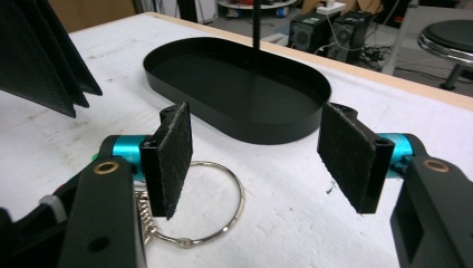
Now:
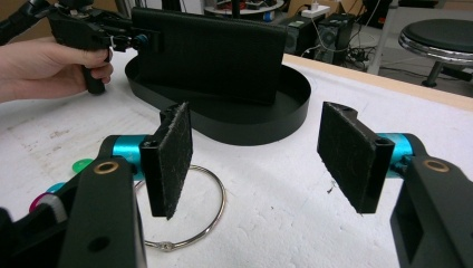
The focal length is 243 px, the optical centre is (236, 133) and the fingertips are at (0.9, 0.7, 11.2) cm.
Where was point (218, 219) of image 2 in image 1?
[236, 218]
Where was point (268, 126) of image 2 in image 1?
[286, 126]
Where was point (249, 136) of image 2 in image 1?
[267, 135]
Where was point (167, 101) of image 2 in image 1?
[185, 95]
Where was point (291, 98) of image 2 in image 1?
[309, 98]
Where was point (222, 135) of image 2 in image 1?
[240, 133]
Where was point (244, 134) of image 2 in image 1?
[262, 133]
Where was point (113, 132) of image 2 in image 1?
[131, 125]
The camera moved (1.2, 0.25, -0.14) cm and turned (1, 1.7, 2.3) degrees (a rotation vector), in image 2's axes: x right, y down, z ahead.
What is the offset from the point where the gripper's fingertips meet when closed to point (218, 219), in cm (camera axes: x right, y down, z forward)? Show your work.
Match in image 1: (236, 218)
Lens distortion: small
With the camera's turn undone = (236, 218) rotated by (-1, -1.7, -2.3) degrees = (232, 223)
Disparity in x = 232 - 218 = 14 px
Pixels from centre = 232 - 236 = -4 px
Depth = (focal length * move right - pixels from centre * move ahead) / disparity = (243 * 1.2 - (-4) * (-0.14)) / 14 = (291.6 - 0.56) / 14 = 291.04 / 14 = 20.8 cm
Right of the camera = (x - centre x) * depth / focal length = (218 - 236) * 20.8 / 243 = -1.5 cm
Down from the camera = (y - centre y) * depth / focal length = (219 - 133) * 20.8 / 243 = 7.4 cm
From the fingertips = (right, down, depth) - fingertips = (-1.5, 7.4, 20.8) - (0.9, 0.7, 11.2) = (-2.4, 6.7, 9.6) cm
If I closed now, would that point be between the fingertips? no
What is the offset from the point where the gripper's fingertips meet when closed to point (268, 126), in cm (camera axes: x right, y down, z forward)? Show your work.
Match in image 1: (286, 126)
Lens distortion: small, but there's too little parallax to triangulate reliably
Estimated depth: about 25.0 cm
Right of the camera = (x - centre x) * depth / focal length = (268 - 236) * 25.0 / 243 = 3.3 cm
Down from the camera = (y - centre y) * depth / focal length = (126 - 133) * 25.0 / 243 = -0.7 cm
From the fingertips = (right, down, depth) - fingertips = (3.3, -0.7, 25.0) - (0.9, 0.7, 11.2) = (2.4, -1.4, 13.8) cm
If I closed now, would that point be between the fingertips? no
